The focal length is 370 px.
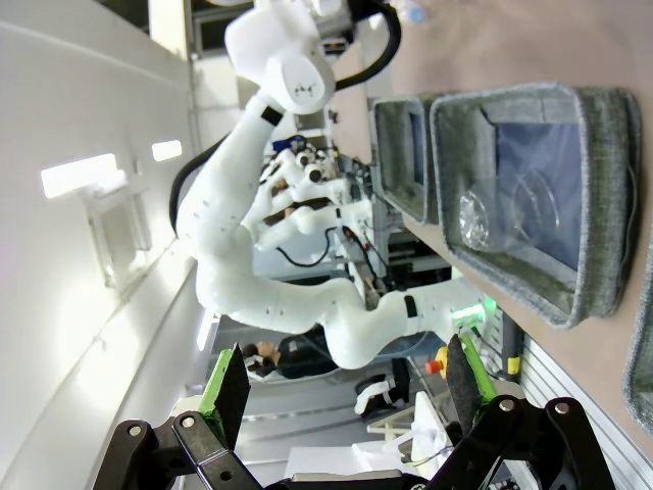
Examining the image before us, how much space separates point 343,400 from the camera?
368.2cm

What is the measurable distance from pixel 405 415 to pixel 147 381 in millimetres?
2103

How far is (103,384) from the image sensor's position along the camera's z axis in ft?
6.88

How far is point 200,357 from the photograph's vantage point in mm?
4044

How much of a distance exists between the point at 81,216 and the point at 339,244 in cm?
184.6

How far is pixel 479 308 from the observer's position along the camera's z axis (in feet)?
2.79

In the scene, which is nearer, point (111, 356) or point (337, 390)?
point (111, 356)

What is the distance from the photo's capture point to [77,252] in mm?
2086

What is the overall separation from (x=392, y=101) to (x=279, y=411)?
350.6 cm

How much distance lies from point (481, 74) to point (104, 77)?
10.475ft

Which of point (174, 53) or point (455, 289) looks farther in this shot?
point (174, 53)

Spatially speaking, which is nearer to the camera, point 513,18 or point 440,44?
point 513,18

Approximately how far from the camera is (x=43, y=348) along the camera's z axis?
1579 mm

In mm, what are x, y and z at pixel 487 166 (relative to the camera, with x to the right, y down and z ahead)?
(230, -121, 495)

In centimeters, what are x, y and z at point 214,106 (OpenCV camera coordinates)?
(-175.1, -228.0, 543.9)

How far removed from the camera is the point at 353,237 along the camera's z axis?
216.0 cm

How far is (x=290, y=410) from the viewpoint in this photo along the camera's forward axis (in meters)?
3.59

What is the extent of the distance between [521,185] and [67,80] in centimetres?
282.5

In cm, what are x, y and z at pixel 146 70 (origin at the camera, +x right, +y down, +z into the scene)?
(-199.3, -200.5, 349.8)

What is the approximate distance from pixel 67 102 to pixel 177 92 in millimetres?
2793

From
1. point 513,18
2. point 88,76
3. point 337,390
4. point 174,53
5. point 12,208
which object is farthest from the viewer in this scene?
point 174,53

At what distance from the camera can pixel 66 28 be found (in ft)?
6.14

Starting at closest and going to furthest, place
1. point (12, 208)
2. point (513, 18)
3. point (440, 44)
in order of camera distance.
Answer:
point (513, 18) → point (440, 44) → point (12, 208)
